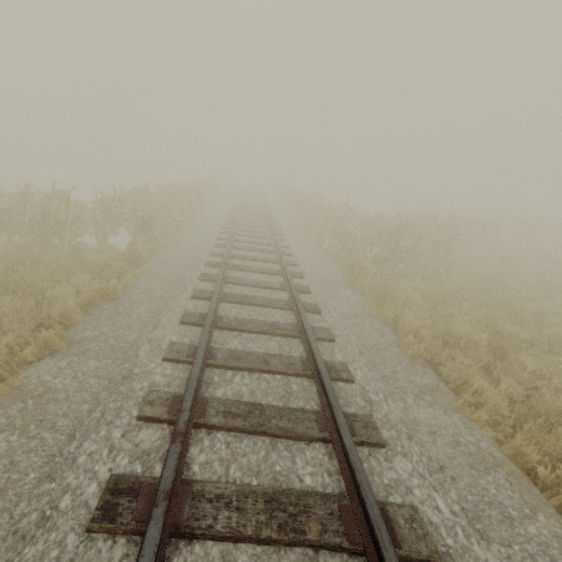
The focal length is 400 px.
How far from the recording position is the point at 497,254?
20.9 meters

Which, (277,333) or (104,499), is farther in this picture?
(277,333)

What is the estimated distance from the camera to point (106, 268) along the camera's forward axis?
9.57 m

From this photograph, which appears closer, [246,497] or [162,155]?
[246,497]

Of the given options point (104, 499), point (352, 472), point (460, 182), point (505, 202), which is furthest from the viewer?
point (505, 202)

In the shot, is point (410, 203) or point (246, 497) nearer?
point (246, 497)

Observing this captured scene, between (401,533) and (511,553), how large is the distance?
1.01 meters

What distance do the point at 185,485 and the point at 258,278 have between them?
6.48 meters

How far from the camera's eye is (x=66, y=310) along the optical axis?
21.1 ft

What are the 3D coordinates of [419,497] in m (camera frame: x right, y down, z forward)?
(1.17, 1.84, 3.64)

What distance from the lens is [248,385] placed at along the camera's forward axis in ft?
16.0

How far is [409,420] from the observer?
16.5 ft

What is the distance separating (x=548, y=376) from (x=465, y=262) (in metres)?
11.2

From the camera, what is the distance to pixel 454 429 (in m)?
5.03

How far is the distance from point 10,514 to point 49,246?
9186mm

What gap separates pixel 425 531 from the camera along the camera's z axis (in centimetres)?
324

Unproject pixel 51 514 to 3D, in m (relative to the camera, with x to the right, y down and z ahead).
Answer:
(-1.66, 1.67, 2.85)

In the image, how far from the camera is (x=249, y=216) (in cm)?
2038

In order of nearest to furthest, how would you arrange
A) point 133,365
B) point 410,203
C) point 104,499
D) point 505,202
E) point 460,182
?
point 104,499
point 133,365
point 410,203
point 460,182
point 505,202

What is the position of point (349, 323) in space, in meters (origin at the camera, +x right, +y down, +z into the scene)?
(1.30, 0.80, 7.94)

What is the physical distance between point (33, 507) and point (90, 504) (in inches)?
17.6
